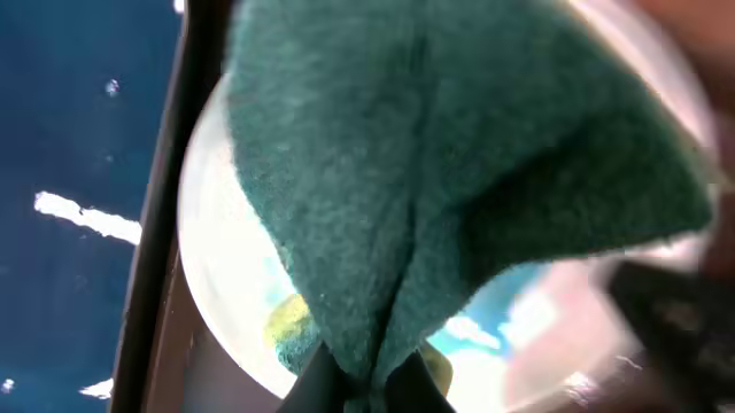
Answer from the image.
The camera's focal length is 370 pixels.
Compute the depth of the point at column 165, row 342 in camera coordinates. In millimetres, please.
173
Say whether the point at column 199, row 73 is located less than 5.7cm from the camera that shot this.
no
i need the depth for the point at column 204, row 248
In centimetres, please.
15.2
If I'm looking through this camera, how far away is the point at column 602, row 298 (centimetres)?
16.4
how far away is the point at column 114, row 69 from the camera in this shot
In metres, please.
0.130
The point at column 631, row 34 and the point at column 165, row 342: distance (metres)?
0.226
